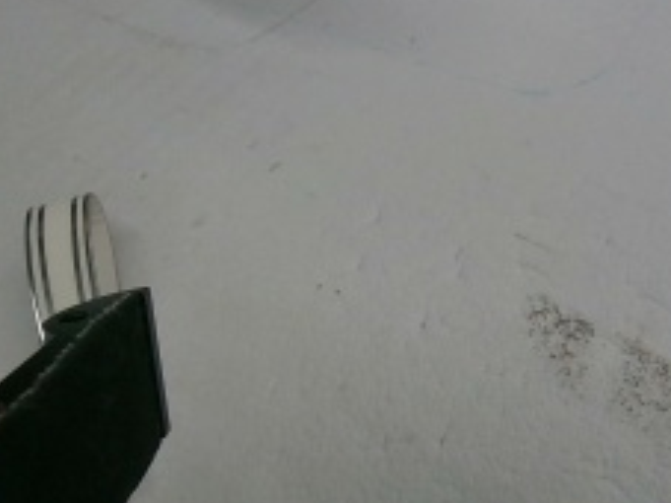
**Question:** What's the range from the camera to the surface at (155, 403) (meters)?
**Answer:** 0.095

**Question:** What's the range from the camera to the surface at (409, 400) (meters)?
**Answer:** 0.158

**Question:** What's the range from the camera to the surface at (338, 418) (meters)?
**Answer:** 0.157

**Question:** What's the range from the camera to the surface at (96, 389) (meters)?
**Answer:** 0.081

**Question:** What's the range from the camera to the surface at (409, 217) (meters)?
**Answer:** 0.198

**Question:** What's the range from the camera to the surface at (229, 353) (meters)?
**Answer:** 0.173

